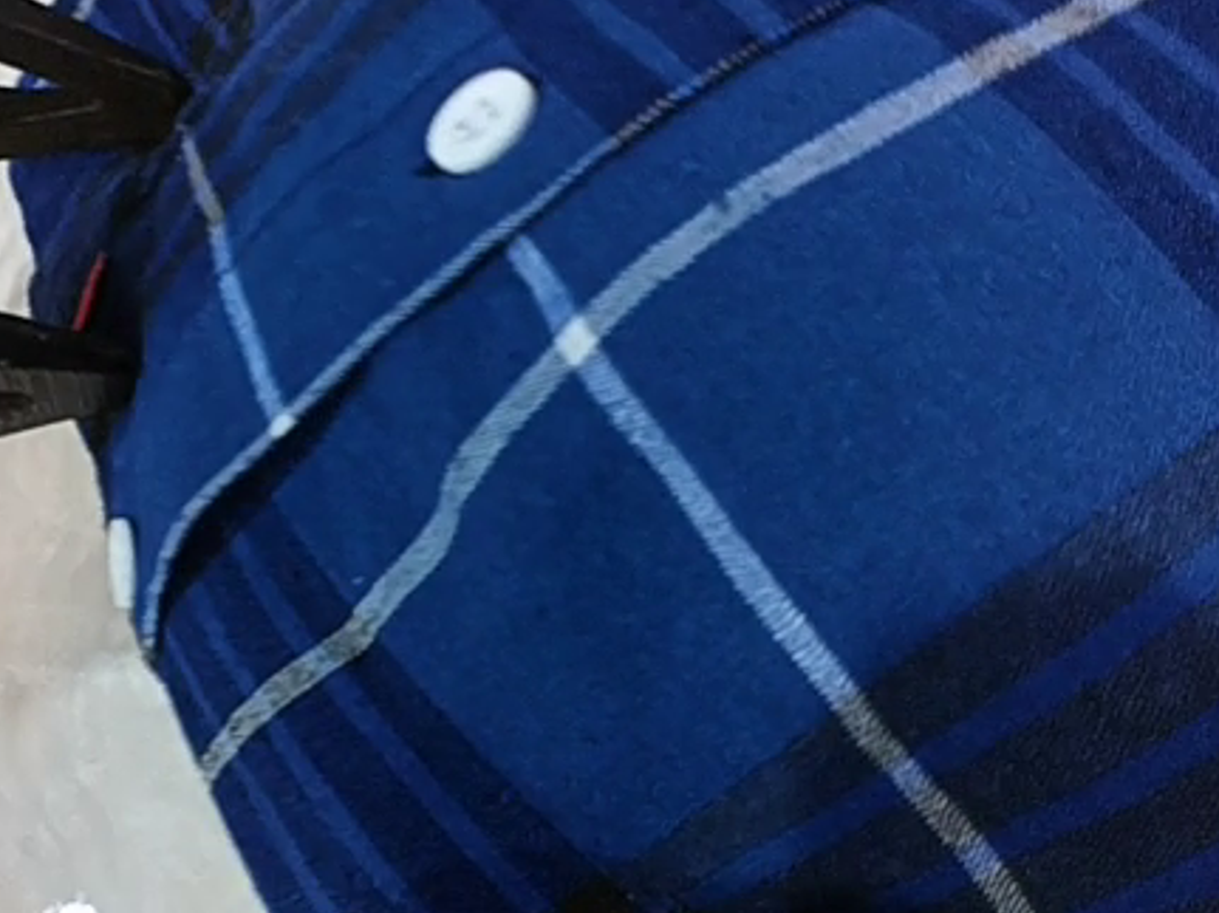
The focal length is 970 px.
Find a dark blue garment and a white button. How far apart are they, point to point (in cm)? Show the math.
Dark blue garment: pixel (815, 504), depth ≈ 7.2 cm
White button: pixel (487, 114), depth ≈ 9.3 cm
Difference in the image plane ≈ 4.6 cm
Depth difference = 9.3 - 7.2 = 2.1 cm
Distance = sqrt(difference in the image plane^2 + depth difference^2) = sqrt(4.6^2 + 2.1^2) = 5.1 cm
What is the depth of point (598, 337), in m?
0.083
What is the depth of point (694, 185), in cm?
8.0
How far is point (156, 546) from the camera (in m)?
0.117
